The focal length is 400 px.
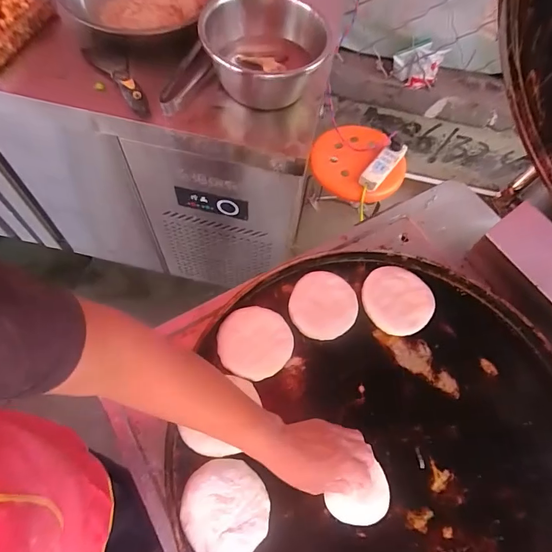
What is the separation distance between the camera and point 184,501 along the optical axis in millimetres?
463

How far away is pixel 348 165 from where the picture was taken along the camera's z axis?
1165 millimetres

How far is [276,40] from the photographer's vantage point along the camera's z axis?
765 mm

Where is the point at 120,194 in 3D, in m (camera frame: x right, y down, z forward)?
(-0.359, -0.185, 0.929)

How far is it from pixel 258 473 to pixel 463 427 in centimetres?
29.6

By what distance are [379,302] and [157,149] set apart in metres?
0.485

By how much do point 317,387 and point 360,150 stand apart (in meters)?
0.825

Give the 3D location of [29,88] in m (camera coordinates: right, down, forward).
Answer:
(-0.422, -0.320, 0.705)

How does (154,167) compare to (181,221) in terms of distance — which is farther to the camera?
(181,221)

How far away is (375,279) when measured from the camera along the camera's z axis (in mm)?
648

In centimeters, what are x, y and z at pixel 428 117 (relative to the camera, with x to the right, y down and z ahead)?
(53.3, -54.8, 140.8)

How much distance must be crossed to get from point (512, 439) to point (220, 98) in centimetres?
71.2

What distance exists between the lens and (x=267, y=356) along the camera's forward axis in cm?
56.2

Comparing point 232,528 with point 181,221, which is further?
point 181,221

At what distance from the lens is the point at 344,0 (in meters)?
1.153

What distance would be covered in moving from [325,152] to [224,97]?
53.6 cm

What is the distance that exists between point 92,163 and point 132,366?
62.9cm

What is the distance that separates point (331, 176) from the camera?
46.43 inches

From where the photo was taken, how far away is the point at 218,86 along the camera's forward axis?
736 mm

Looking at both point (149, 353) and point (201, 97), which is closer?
point (149, 353)

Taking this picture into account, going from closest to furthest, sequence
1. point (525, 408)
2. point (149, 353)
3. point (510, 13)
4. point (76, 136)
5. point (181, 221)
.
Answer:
point (149, 353)
point (510, 13)
point (525, 408)
point (76, 136)
point (181, 221)

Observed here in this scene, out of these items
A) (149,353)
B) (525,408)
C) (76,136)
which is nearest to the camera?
(149,353)

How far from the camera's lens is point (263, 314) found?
0.594 m
